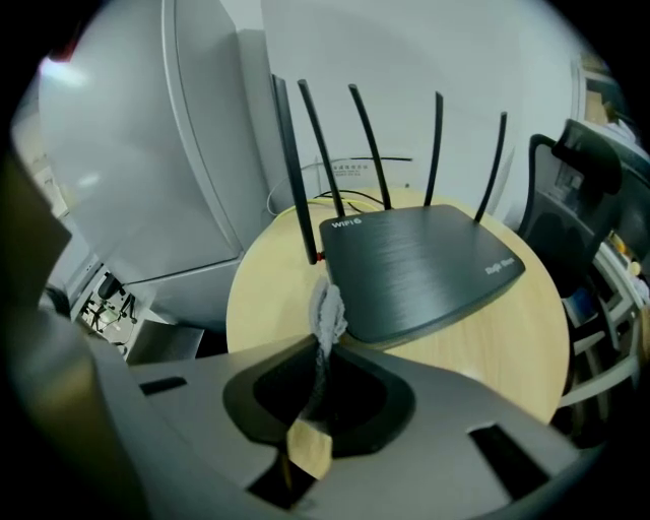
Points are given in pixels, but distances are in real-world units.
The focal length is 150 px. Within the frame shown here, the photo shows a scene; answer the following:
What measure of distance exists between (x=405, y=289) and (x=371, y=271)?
35 mm

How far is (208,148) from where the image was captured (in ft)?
0.72

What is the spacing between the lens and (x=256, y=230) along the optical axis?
0.46m

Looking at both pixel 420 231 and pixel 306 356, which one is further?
pixel 420 231

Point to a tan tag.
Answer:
(307,448)

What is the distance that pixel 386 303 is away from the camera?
0.11 metres

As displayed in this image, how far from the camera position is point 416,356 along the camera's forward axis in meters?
0.11

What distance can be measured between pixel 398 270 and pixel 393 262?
11 millimetres

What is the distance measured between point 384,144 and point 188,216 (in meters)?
0.55

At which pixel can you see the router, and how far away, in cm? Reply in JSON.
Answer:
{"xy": [416, 267], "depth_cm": 13.5}

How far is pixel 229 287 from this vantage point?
34.5 centimetres

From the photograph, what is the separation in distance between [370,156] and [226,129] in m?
0.42

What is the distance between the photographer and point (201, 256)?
0.916 feet

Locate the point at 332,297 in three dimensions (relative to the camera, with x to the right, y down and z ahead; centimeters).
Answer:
(0.6, 3.0, 11.5)

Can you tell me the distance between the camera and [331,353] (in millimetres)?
93

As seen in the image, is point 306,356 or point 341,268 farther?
point 341,268

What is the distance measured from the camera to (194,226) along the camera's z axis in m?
0.24

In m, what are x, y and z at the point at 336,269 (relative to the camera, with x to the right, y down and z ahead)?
(0.012, 0.011, 0.144)

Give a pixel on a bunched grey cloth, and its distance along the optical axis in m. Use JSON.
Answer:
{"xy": [325, 314], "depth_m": 0.106}

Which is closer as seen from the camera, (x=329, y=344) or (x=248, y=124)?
(x=329, y=344)
